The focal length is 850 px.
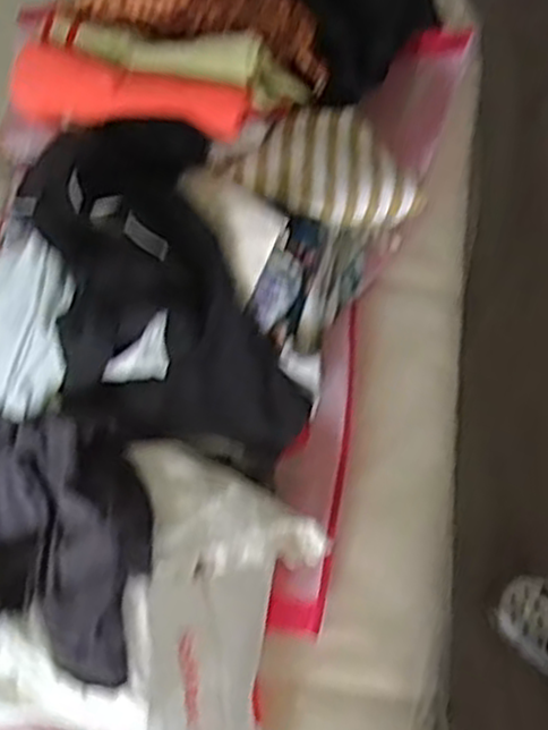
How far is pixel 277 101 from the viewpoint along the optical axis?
877 mm

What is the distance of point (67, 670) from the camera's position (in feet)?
2.469

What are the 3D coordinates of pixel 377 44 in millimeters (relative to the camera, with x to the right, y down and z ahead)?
(117, -360, 947)

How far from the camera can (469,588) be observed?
48.59 inches

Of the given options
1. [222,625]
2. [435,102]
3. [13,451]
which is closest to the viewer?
[222,625]

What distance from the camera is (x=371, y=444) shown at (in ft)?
2.902

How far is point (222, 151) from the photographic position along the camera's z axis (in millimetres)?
856

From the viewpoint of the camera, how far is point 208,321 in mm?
788

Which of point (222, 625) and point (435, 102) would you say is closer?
point (222, 625)

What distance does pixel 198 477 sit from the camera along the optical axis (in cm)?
79.3

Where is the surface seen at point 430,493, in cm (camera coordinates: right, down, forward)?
(16.3, 13.3, 89.3)

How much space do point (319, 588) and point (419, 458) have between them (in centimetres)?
17.2

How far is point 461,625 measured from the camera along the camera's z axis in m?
1.221

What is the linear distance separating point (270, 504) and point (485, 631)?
0.577 meters

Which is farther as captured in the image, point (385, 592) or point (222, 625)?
point (385, 592)

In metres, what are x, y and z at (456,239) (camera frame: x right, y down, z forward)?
(0.210, -0.144, 0.971)

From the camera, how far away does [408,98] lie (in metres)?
0.970

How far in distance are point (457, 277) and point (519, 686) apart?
602mm

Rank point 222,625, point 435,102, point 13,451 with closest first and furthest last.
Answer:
point 222,625 < point 13,451 < point 435,102

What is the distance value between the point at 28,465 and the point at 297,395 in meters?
0.258

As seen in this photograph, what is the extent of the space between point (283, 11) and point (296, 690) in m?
0.704

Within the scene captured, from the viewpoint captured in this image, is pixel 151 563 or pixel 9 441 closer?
pixel 151 563

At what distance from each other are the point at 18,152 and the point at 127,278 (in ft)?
0.960
